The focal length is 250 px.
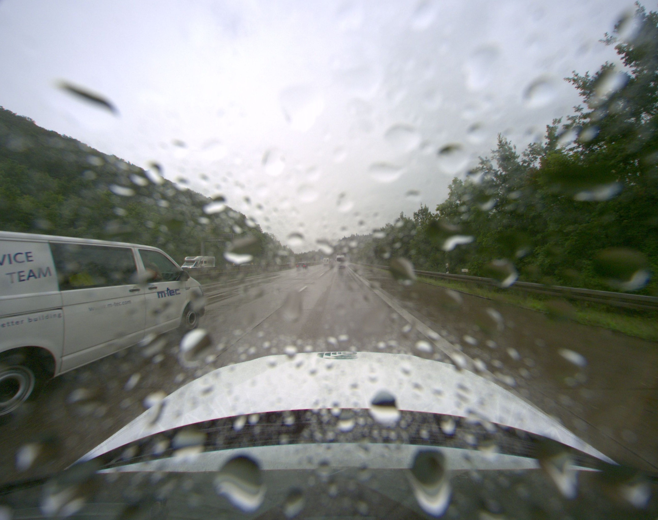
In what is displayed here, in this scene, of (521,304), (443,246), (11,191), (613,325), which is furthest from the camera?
(11,191)

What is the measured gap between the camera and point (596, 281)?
875cm

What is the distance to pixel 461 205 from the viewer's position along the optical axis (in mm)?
20966

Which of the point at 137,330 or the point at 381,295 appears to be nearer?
the point at 137,330

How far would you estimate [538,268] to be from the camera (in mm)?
12110

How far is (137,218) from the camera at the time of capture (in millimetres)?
48012

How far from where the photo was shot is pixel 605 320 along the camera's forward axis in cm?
526

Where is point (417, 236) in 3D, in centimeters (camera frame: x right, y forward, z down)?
(1079, 3150, -274)

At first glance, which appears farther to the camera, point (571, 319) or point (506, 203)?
point (506, 203)

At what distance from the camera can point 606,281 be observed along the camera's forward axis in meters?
8.58

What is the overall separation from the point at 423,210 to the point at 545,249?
2669 cm

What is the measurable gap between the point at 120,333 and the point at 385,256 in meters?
54.0

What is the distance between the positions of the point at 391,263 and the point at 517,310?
39.9 meters

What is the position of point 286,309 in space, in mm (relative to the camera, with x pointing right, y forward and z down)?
(-1507, 7807, 1601)

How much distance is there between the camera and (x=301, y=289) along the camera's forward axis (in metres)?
13.5

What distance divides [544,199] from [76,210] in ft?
179

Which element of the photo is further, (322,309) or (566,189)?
(566,189)

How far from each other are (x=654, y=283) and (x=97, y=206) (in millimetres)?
65451

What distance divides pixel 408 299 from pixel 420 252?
23.9m

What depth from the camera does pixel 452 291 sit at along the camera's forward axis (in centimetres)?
1236

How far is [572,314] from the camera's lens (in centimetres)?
599

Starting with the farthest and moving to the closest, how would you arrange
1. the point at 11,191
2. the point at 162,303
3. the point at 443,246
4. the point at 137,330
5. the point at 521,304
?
the point at 11,191
the point at 443,246
the point at 521,304
the point at 162,303
the point at 137,330

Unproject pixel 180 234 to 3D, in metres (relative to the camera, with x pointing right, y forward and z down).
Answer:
(-37.01, 59.35, -5.60)
